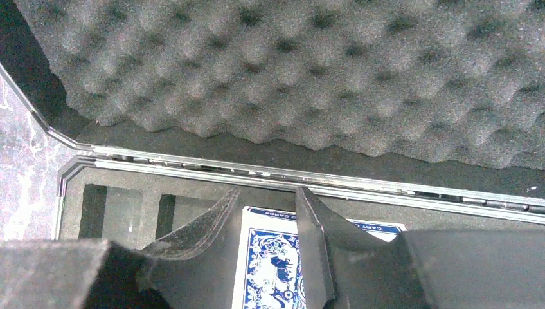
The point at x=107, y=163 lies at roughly 17 cm from the camera.
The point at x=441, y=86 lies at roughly 13 cm from the camera.
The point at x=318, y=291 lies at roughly 8 cm from the camera.
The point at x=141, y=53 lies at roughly 14 cm from the camera.
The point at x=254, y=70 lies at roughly 14 cm from the camera.
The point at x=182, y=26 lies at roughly 13 cm from the camera.
